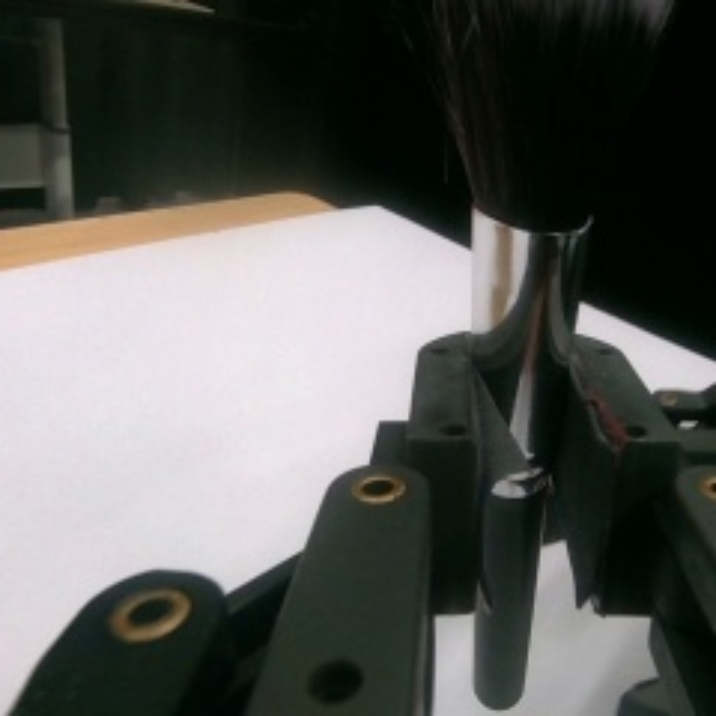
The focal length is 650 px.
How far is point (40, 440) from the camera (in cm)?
26.9
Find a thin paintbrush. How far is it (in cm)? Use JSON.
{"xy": [541, 64], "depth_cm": 6.8}
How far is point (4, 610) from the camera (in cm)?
20.4
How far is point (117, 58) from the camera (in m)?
1.860
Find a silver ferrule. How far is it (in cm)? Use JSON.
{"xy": [526, 261], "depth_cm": 8.2}
